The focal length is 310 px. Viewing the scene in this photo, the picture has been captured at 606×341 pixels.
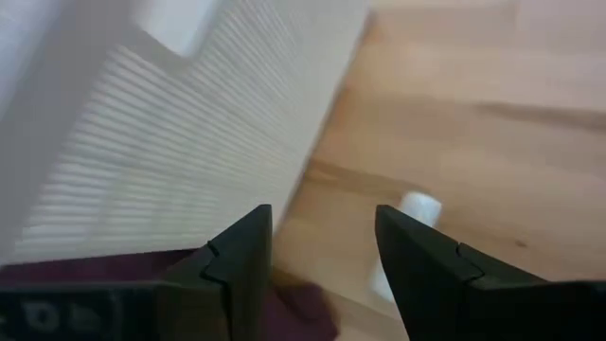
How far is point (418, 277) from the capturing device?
77mm

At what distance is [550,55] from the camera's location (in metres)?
0.221

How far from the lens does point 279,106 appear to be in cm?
20.0

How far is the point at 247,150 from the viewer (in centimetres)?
18.6

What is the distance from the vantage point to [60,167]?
0.097 m

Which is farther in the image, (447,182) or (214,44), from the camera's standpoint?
(447,182)

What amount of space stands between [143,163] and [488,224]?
21.6 centimetres

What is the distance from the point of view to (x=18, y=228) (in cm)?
9.5

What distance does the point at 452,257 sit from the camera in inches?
2.69

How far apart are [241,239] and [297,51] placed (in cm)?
15.3

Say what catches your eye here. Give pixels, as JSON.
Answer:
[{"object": "stick", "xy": [411, 213]}]

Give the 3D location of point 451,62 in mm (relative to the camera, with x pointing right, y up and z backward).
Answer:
(122, 89, -250)

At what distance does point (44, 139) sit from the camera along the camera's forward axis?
0.091 m

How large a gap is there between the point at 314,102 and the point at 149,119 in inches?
5.88

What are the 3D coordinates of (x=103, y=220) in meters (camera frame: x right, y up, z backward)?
(-0.077, -0.019, -0.119)

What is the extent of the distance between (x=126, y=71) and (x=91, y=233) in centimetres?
6.3

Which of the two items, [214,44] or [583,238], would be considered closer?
[214,44]

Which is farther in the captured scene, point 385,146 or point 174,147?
point 385,146
